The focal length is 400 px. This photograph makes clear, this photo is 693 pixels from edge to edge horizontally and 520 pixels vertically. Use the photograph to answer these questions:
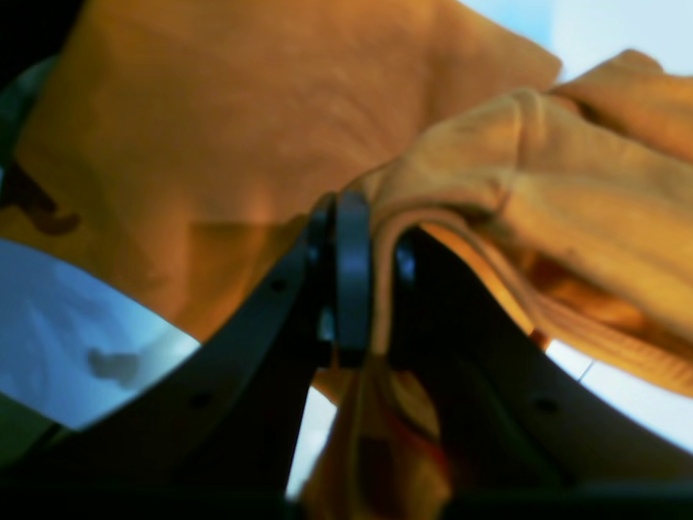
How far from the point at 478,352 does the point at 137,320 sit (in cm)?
19.1

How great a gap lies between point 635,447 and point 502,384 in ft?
0.057

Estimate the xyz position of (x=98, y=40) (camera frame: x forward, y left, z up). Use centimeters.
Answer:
(17.2, 10.2, 9.1)

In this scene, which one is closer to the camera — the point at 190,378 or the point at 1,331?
the point at 190,378

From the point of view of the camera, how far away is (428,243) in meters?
0.094

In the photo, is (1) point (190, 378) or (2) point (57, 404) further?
(2) point (57, 404)

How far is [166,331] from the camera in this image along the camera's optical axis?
0.208 metres

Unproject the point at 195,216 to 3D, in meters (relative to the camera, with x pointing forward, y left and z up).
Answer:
(0.182, 0.066, 0.019)

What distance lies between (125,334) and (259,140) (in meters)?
0.120

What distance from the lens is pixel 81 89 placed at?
17.7 centimetres

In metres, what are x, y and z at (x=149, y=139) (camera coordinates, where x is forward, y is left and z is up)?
(0.182, 0.086, 0.053)

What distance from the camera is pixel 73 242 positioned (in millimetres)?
185

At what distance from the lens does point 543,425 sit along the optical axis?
0.052 metres

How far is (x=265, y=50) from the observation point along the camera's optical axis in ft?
0.579

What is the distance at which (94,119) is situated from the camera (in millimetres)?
179

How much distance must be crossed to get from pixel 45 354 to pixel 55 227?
2.85 inches

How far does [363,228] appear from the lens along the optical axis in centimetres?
9.3

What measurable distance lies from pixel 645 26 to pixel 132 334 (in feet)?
0.952

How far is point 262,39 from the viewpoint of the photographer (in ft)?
0.577

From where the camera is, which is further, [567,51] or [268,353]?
[567,51]

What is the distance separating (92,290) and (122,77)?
102 mm
